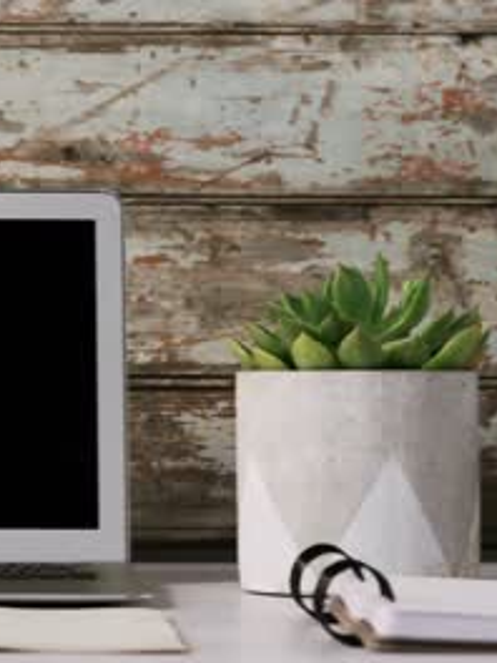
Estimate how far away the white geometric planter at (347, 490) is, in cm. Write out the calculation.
Opposite edges: (235, 481), (480, 481)
Real size ≈ 13.6 cm
Size in the image = 480 − 235 = 245 px
Focal length ≈ 2880 px
Distance from the camera = focal length × real size ÷ size in the image = 2880 × 13.6 ÷ 245 = 159.9 cm
